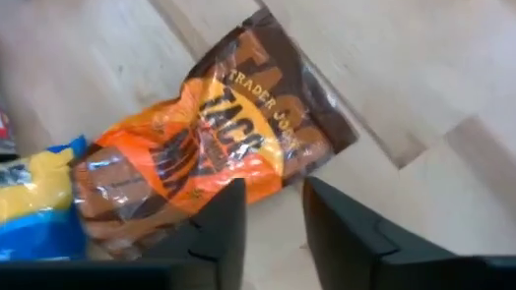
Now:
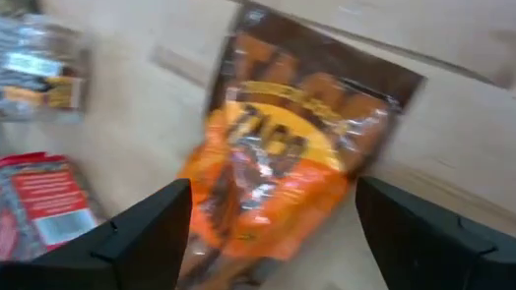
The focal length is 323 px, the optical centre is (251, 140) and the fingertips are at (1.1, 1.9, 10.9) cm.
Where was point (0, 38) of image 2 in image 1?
out of view
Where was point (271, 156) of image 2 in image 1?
[232, 139]
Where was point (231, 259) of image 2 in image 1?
[175, 207]
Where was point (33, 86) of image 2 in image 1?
out of view
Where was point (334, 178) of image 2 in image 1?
[274, 177]
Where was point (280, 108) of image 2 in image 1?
[254, 106]
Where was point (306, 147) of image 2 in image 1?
[262, 146]
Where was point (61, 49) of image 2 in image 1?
out of view
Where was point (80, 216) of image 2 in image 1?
out of view
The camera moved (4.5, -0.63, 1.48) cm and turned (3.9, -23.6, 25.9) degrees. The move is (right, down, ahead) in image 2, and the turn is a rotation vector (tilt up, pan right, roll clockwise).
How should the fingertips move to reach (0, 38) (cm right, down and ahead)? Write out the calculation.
In image 1: out of view, so can't triangulate
Estimated depth ≈ 22.2 cm
Right of the camera ≈ -17.5 cm
Down from the camera ≈ -7.1 cm
From the fingertips = (right, down, depth) - fingertips = (-17.5, -7.1, 22.2) - (1.1, 1.9, 10.9) = (-18.6, -9.0, 11.3) cm
Between the fingers? no
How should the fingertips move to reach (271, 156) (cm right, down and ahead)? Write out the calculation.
In image 1: (232, 139)
Lens distortion: small
Corrected for the turn = (232, 139) rotated by (-3.9, 23.6, -25.9) degrees = (372, 139)
Disparity in x = 372 - 271 = 101 px
Pixels from centre = 372 - 251 = 121 px
Depth = (focal length · move right - pixels from centre · move ahead) / disparity = (323 · 4.5 - 121 · 1.48) / 101 = (1453.5 - 179.08) / 101 = 1274.42 / 101 = 12.6 cm
Right of the camera = (x - centre x) · depth / focal length = (271 - 251) · 12.6 / 323 = 0.8 cm
Down from the camera = (y - centre y) · depth / focal length = (156 - 140) · 12.6 / 323 = 0.6 cm
From the fingertips = (right, down, depth) - fingertips = (0.8, 0.6, 12.6) - (1.1, 1.9, 10.9) = (-0.3, -1.3, 1.7) cm
Between the fingers? no
